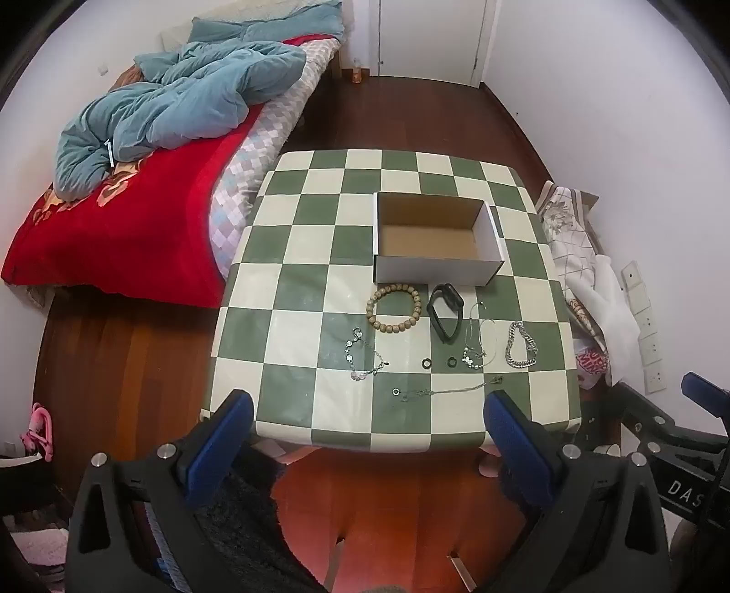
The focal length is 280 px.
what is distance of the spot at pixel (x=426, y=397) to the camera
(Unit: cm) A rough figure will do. 35 cm
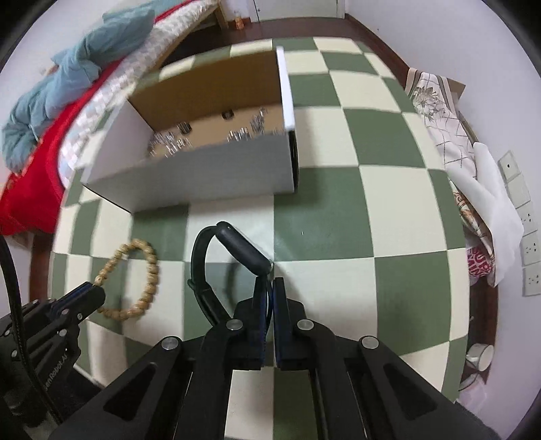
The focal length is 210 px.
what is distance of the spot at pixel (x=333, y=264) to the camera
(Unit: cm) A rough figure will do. 15 cm
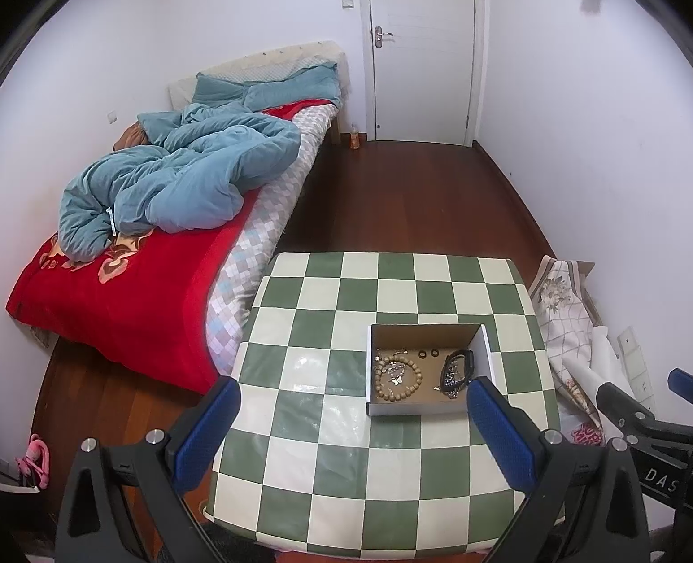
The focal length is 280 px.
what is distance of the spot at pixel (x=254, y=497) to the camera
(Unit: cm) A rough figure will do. 29 cm
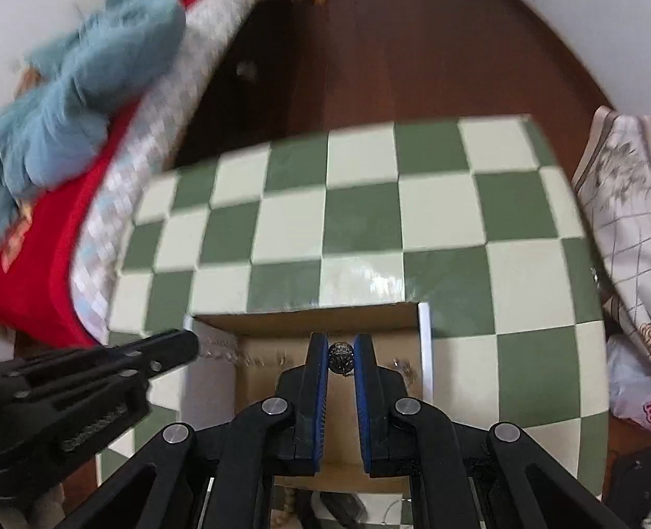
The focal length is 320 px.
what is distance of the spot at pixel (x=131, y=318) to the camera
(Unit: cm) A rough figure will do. 36 cm
